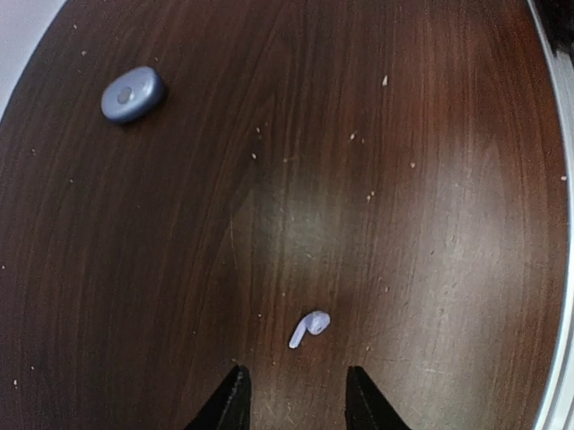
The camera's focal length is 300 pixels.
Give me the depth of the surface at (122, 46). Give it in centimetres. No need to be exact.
The depth is 27 centimetres.

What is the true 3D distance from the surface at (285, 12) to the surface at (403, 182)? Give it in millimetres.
Close to 201 millimetres.

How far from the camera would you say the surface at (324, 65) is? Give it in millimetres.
Close to 232 millimetres.

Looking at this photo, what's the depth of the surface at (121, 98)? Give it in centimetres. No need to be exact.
It's about 22 centimetres away.

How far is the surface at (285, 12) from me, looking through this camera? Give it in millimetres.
The camera is 248 millimetres from the surface at (285, 12).

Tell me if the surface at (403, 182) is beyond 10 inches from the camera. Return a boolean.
false

